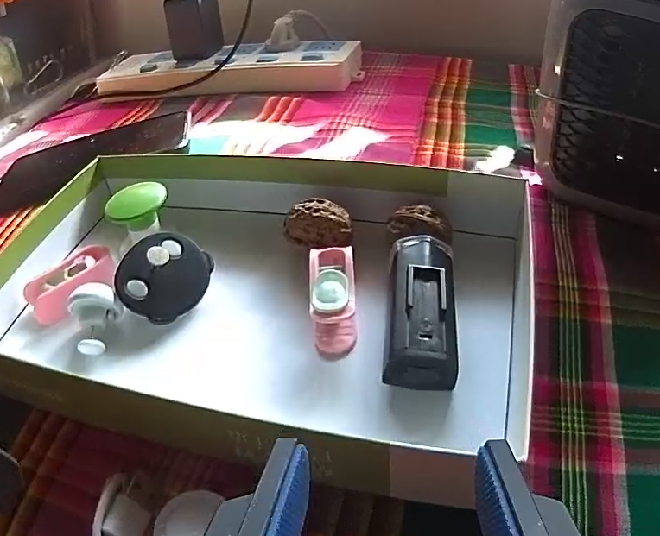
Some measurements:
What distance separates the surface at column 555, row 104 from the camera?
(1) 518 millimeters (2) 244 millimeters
(2) 244 millimeters
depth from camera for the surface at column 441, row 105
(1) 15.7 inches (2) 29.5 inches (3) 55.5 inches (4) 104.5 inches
(1) 15.7 inches
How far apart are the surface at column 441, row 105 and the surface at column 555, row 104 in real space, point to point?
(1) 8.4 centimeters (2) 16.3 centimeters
(2) 16.3 centimeters
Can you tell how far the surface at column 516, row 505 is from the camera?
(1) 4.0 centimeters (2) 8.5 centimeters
(2) 8.5 centimeters
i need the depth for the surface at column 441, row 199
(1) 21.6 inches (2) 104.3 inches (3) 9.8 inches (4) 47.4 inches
(3) 9.8 inches
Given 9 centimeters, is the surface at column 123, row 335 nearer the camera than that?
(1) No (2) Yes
(1) No
